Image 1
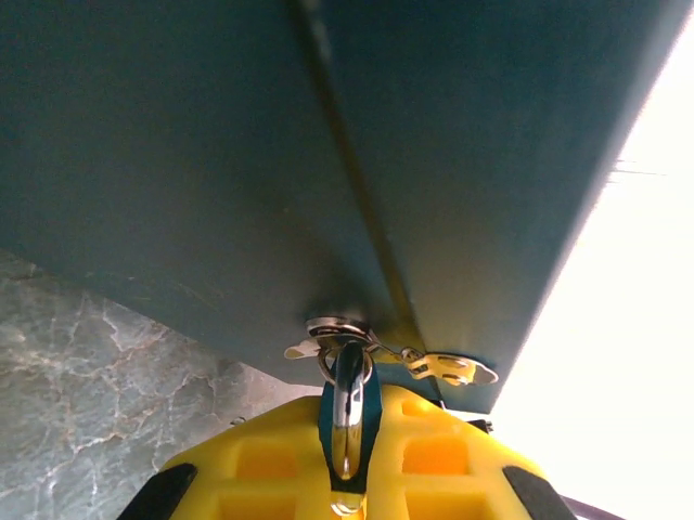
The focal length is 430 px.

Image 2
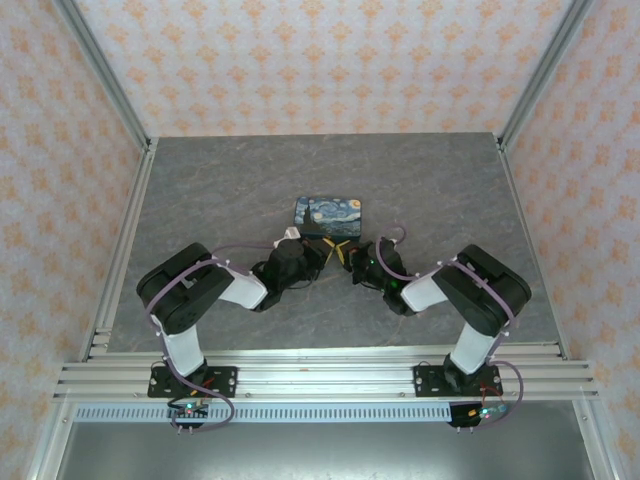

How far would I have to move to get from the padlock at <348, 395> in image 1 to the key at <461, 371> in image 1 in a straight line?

approx. 2.6 cm

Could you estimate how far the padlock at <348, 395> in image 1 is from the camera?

approx. 7.3 cm

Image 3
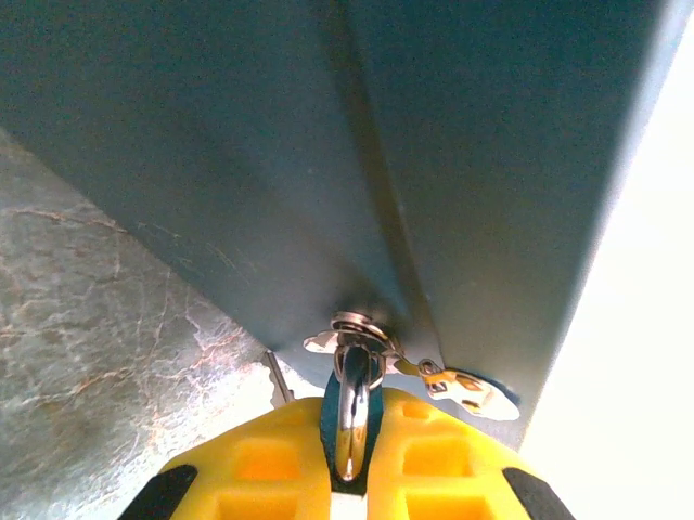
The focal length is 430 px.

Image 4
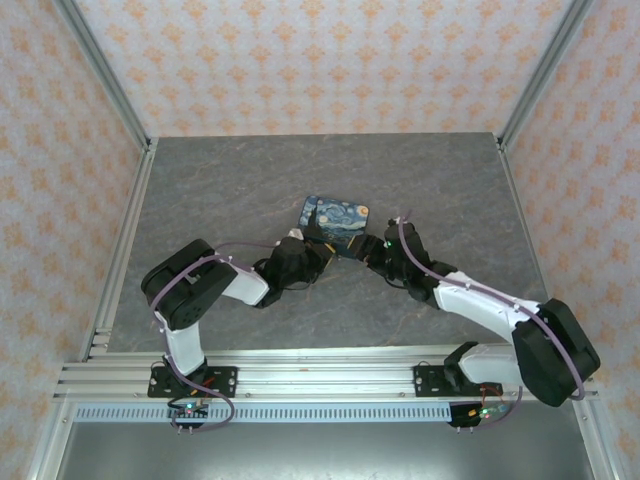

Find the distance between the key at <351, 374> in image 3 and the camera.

approx. 7.6 cm

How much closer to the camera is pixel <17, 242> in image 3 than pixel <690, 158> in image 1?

55.9 cm

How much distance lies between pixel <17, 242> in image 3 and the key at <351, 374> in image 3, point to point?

approx. 5.7 cm

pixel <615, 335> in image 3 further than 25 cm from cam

yep

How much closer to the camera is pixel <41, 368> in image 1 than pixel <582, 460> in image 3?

46.0 cm

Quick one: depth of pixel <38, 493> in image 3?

approx. 7.4 cm

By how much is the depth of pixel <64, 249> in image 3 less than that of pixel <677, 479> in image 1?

46.7 cm

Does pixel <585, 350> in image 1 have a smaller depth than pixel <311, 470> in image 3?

nope

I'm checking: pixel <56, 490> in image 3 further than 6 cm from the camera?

yep

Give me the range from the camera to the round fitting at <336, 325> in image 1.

approx. 8.3 cm

